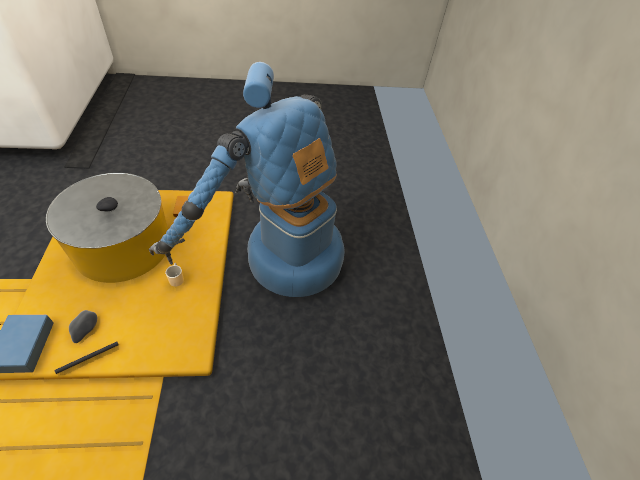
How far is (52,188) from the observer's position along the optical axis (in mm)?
2715

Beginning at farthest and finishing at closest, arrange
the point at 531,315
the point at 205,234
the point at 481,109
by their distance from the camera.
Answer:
the point at 481,109
the point at 205,234
the point at 531,315

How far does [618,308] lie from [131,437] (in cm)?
214.3

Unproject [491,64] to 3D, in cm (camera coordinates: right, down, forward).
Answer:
(114.9, -117.5, 269.7)

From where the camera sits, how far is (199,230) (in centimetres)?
251.1

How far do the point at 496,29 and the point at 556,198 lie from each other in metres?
1.31

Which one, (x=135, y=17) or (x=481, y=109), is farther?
(x=135, y=17)

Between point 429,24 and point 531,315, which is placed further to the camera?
point 429,24

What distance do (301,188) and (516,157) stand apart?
139.5 centimetres

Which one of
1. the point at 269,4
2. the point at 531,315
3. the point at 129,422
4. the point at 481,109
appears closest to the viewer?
the point at 129,422

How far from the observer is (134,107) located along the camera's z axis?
11.166ft

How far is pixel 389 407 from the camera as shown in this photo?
1.95 metres

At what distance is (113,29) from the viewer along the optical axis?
342.5 cm

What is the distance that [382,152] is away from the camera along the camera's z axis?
3.27 metres

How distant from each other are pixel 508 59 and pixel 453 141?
0.85 metres

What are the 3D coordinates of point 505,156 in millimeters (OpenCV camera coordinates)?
(1160, -522, 2517)

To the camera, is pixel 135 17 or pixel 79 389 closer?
pixel 79 389

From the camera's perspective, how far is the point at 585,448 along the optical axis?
6.027 feet

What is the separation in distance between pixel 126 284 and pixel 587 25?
2.63 m

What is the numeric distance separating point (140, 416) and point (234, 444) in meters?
0.45

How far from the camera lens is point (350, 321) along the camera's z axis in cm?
223.4

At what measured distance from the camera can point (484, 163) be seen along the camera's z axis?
2.78 m

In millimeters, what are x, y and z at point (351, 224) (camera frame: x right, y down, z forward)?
(213, -105, 2717)
